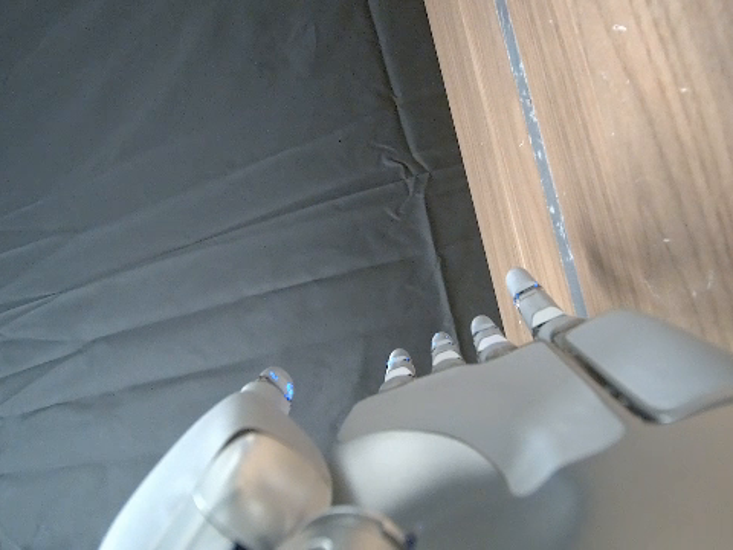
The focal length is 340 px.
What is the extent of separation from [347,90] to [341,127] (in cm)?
5.6

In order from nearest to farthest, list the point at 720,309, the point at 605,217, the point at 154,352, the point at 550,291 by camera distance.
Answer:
1. the point at 720,309
2. the point at 605,217
3. the point at 550,291
4. the point at 154,352

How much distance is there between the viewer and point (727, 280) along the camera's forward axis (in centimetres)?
10.9

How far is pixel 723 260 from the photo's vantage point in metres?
0.109

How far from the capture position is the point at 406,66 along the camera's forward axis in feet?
1.738

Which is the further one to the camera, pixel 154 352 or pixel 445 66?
pixel 154 352

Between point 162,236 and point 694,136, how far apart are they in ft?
2.074

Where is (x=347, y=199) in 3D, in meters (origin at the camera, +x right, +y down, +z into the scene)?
(-0.026, -0.105, 0.522)

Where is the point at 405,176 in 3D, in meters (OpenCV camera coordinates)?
(0.061, -0.135, 0.511)

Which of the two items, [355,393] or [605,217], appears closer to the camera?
[605,217]

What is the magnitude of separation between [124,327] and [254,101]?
386 mm

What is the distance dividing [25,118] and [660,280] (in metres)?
0.921

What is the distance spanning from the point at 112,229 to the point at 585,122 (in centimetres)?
66.9

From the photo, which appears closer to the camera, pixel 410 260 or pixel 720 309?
pixel 720 309

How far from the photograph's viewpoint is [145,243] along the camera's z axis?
57.3 cm

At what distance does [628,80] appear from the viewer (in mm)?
138

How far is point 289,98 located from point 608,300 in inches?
20.78

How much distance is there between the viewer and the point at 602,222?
0.589 ft

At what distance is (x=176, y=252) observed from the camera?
56.1 centimetres

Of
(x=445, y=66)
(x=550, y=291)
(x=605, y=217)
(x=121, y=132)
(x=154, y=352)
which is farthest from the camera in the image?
(x=121, y=132)

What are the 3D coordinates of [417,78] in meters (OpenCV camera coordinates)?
(0.081, -0.276, 0.524)

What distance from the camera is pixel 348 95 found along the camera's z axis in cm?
54.1

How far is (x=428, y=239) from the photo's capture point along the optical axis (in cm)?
49.5
